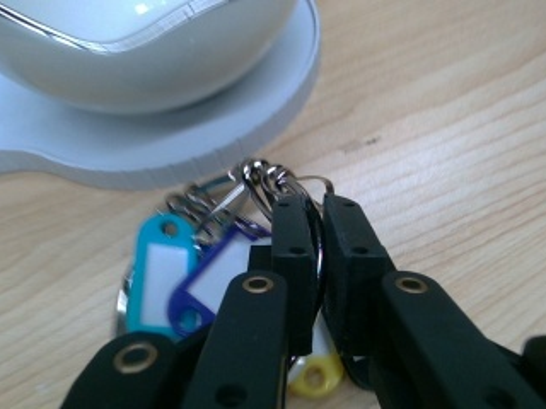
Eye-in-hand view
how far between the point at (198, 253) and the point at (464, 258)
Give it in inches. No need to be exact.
Roughly 4 in.
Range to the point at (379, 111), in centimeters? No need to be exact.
Roughly 17 cm.
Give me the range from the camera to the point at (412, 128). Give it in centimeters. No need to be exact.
Roughly 17 cm.
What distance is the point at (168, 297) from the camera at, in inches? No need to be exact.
Roughly 5 in.
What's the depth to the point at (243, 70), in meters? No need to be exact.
Roughly 0.14 m.
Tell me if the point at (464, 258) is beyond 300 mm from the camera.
No.
